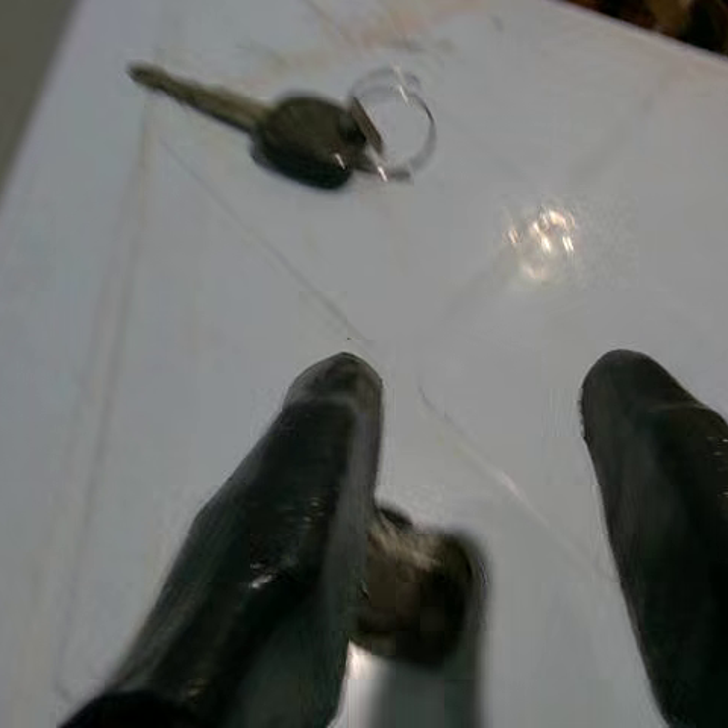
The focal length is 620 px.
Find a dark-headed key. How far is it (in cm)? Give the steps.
Position in the image: (314, 140)
Opposite edges: (130, 75), (366, 159)
Apparent span = √((366 − 130)² + (159 − 75)²) = 251 px
Real span ≈ 7.7 cm
Depth = focal length × real span / apparent span = 620 × 7.7 / 251 = 19.0 cm
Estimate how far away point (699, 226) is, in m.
0.278
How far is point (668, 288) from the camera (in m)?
0.234
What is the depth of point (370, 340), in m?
0.162
